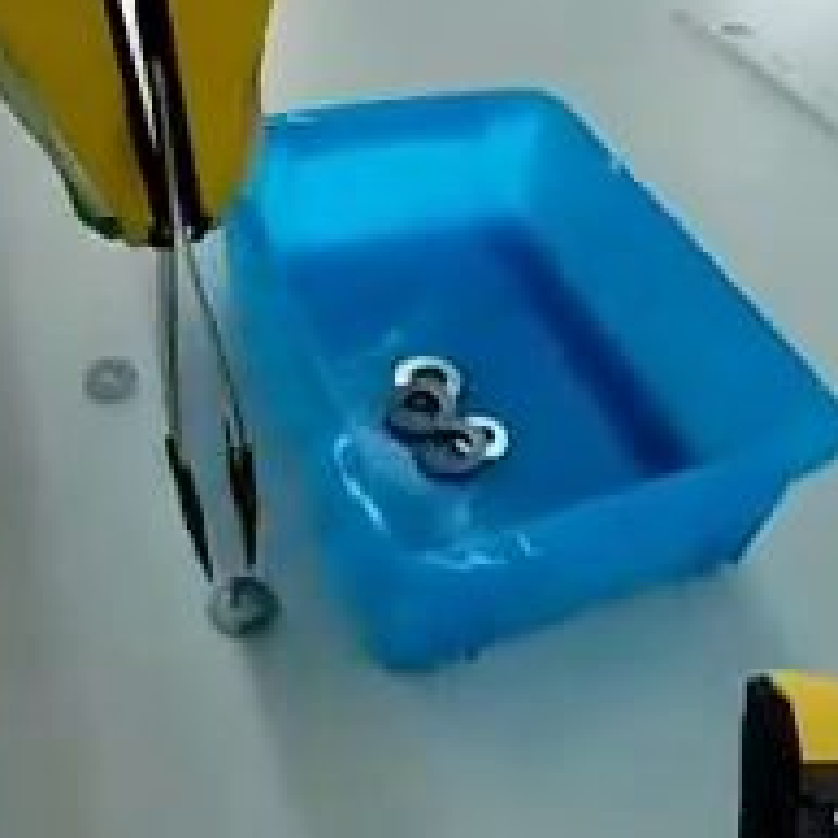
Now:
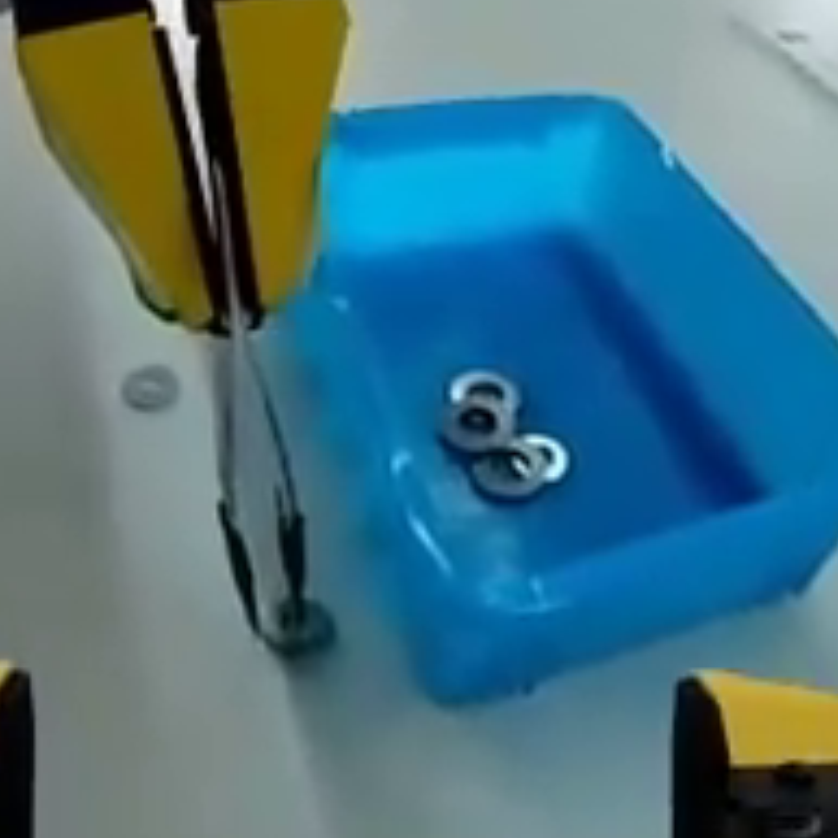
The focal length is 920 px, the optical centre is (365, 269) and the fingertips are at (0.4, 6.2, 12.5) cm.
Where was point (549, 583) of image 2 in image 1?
[490, 553]
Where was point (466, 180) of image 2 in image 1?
[410, 175]
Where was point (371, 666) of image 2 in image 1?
[318, 639]
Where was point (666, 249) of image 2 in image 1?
[603, 238]
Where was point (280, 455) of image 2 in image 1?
[228, 391]
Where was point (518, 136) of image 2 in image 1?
[460, 132]
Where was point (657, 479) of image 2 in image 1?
[595, 453]
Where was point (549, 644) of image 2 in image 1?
[491, 612]
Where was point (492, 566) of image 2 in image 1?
[435, 539]
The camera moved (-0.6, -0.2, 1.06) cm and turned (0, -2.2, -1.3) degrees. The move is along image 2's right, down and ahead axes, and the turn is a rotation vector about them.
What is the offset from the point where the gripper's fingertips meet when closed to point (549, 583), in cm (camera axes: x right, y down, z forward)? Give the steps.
Same point in image 1: (490, 553)
Lens distortion: too large to triangulate
Depth ≈ 15.1 cm
Right of the camera ≈ 3.2 cm
Down from the camera ≈ 5.5 cm
From the fingertips = (right, down, depth) - fingertips = (3.2, 5.5, 15.1) - (0.4, 6.2, 12.5) = (2.8, -0.7, 2.6) cm
Would closing now pinch that exact spot? no
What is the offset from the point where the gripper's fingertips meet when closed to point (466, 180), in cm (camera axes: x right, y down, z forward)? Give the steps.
Same point in image 1: (410, 175)
Lens distortion: too large to triangulate
Depth ≈ 29.4 cm
Right of the camera = (x - centre x) * depth / focal length = (466 - 365) * 29.4 / 920 = 3.2 cm
Down from the camera = (y - centre y) * depth / focal length = (180 - 269) * 29.4 / 920 = -2.8 cm
From the fingertips = (right, down, depth) - fingertips = (3.2, -2.8, 29.4) - (0.4, 6.2, 12.5) = (2.8, -9.0, 16.9) cm
Would closing now pinch that exact spot? no
